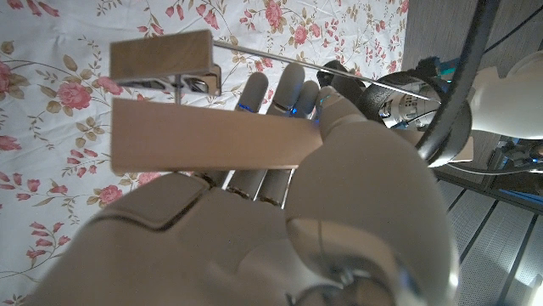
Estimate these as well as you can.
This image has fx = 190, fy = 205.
**So how far away from us is the spot at <63, 60> in this picture?**
0.36 m

**Distance of the spot at <241, 64> from camera < 0.3 m?**
No

**How far away from the viewer does the spot at <349, 68> sit?**
0.76 m

